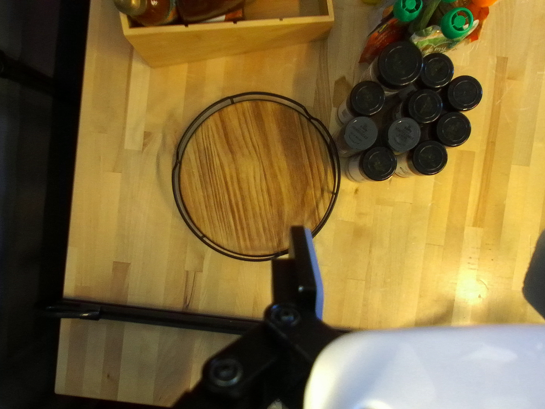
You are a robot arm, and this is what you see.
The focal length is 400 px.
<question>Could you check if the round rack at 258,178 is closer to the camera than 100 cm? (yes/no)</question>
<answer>Yes</answer>
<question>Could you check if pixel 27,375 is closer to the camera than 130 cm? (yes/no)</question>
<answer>Yes</answer>
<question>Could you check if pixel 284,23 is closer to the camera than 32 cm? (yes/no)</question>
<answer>No</answer>
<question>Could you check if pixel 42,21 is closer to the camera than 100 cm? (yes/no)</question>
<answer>Yes</answer>
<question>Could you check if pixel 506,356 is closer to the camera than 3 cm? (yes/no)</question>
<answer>No</answer>
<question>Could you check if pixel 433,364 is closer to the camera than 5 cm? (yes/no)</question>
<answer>No</answer>
